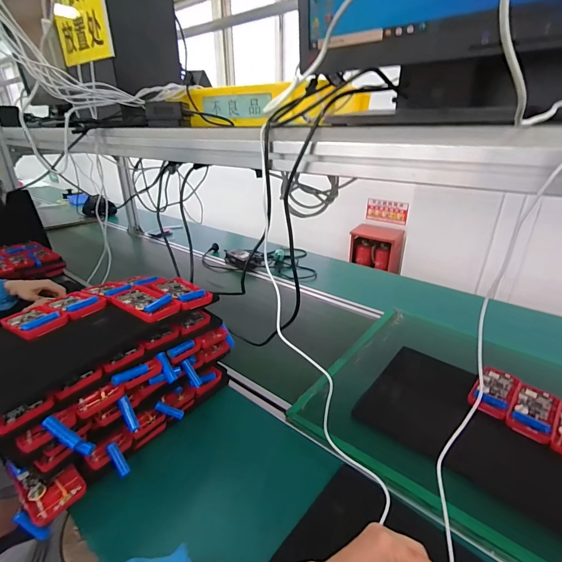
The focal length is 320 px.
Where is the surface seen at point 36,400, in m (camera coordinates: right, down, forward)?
(-0.311, 0.151, 0.412)

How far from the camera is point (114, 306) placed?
1.815 ft

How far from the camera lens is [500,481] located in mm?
562

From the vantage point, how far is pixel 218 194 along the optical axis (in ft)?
4.36

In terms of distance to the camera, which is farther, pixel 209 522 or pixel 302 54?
pixel 209 522

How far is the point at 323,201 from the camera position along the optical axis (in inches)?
31.15

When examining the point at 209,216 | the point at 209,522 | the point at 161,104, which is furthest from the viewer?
the point at 209,216

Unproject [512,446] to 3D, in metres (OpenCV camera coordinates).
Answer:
(0.408, 0.291, 0.570)

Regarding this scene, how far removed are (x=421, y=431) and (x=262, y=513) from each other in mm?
296

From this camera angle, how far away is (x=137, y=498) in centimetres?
48.8

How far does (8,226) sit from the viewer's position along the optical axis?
3.898 feet

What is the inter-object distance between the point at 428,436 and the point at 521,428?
0.16 meters

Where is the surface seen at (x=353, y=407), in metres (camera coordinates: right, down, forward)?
(0.133, 0.232, 0.594)

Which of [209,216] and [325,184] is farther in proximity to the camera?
[209,216]

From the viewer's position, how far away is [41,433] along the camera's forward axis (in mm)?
408

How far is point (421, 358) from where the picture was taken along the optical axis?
68.2cm

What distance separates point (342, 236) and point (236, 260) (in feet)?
4.42

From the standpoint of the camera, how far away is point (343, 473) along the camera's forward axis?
0.49m

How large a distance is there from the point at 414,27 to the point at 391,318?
0.66 m

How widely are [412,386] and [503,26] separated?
55.8 centimetres

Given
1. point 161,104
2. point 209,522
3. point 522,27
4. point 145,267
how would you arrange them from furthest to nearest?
point 145,267
point 161,104
point 209,522
point 522,27

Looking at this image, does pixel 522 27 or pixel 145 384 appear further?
pixel 145 384

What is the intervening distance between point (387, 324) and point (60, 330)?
0.72 m
